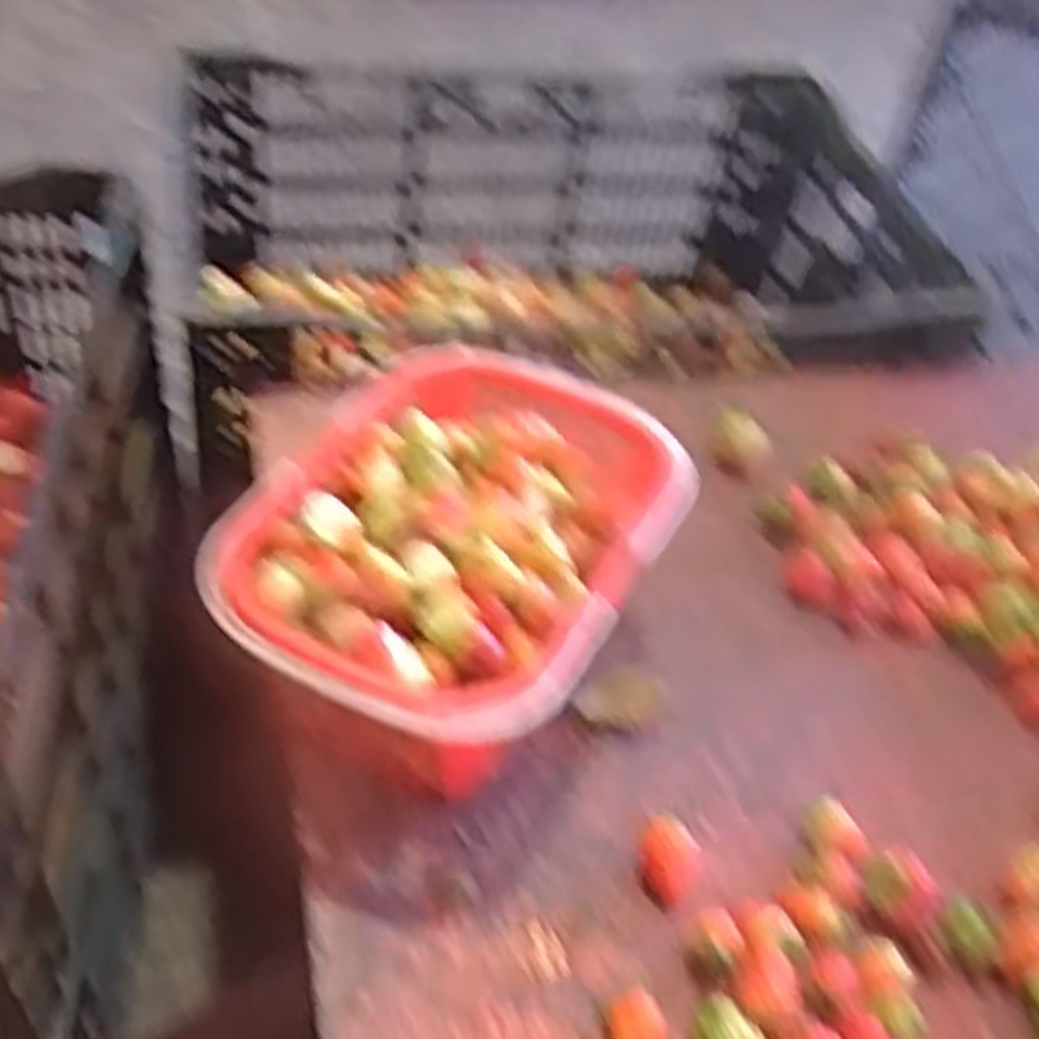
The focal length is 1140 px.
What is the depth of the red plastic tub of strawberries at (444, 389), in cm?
58.6
